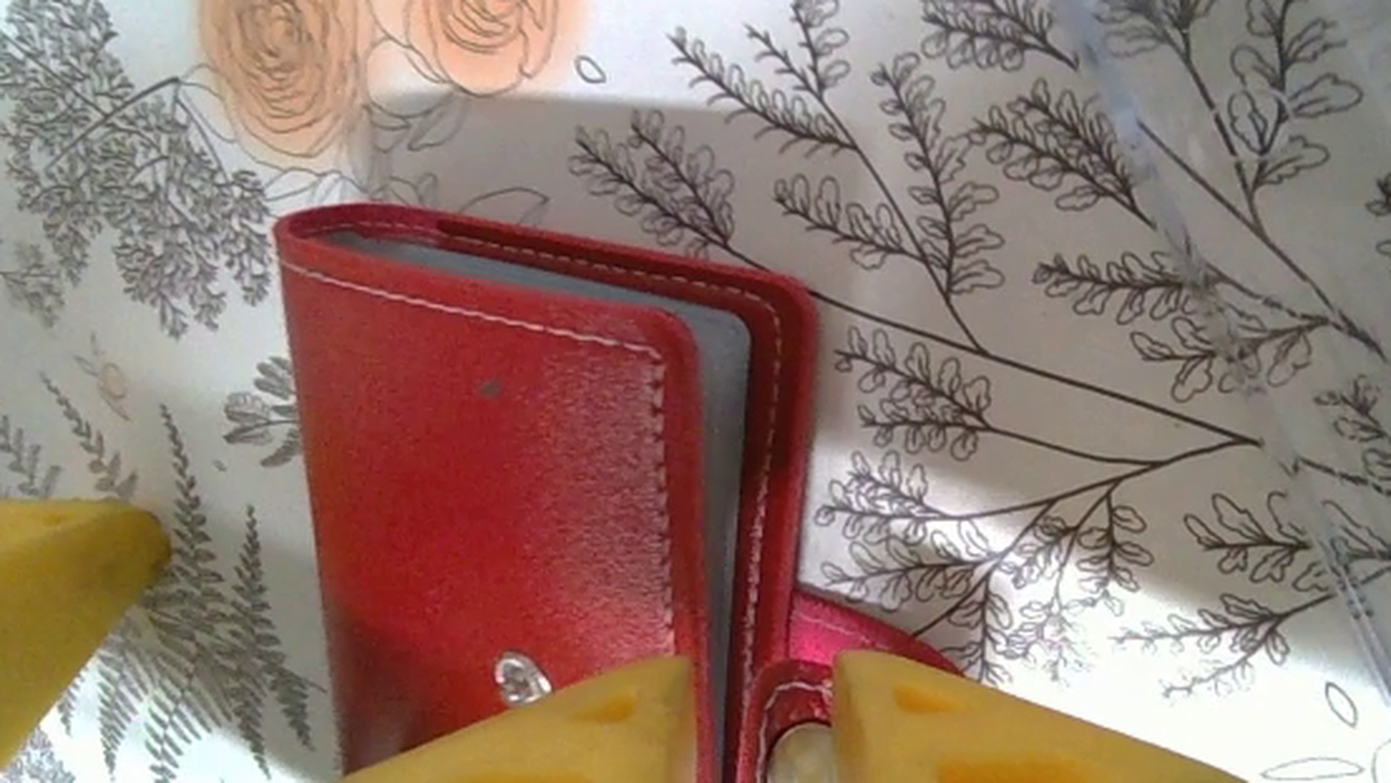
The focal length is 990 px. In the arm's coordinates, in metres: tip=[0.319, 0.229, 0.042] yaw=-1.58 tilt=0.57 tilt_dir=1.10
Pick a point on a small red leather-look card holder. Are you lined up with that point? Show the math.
Small red leather-look card holder: at (557, 426)
Going straight down, the gripper lands at: (884, 574)
Error right in the image ≈ -0.027 m
Error up in the image ≈ 0.022 m
Image right, in the arm's axes = (cos(yaw), sin(yaw)) = (cos(-1.58), sin(-1.58)) = (-0.009, -1.000)
Image up, in the arm's axes = (-sin(yaw), cos(yaw)) = (1.000, -0.009)
Move = error right × image right + error up × image up = -0.027 × (-0.009, -1.000) + 0.022 × (1.000, -0.009) = (0.022, 0.027) m
Target = tip + move = (0.319, 0.229) + (0.022, 0.027) = (0.341, 0.256) m
Distance to move = √(0.022² + 0.027²) = 0.035 m
Lined up (within 0.02 m)? 0.035 ≥ 0.02, so no
